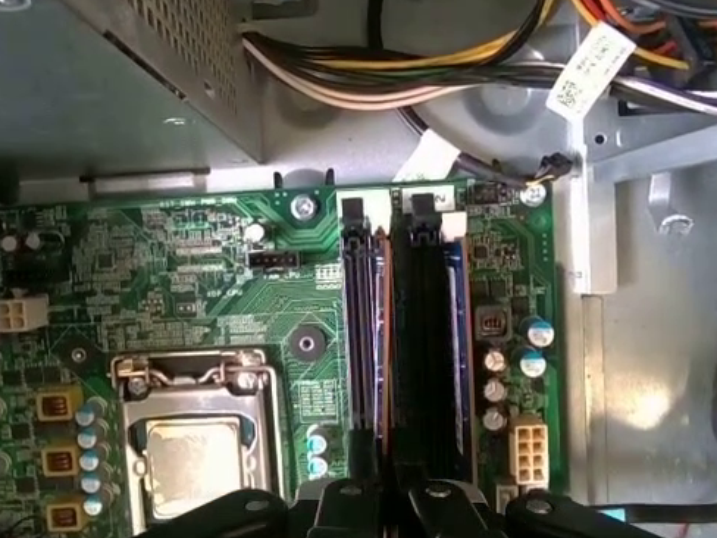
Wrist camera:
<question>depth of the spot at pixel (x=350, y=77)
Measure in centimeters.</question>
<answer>17.6 cm</answer>
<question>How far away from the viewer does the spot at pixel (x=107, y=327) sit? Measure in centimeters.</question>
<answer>18.5 cm</answer>
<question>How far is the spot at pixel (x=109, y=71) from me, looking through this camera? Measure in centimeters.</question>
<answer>8.0 cm</answer>
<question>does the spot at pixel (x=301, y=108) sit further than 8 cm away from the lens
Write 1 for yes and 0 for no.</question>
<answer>1</answer>
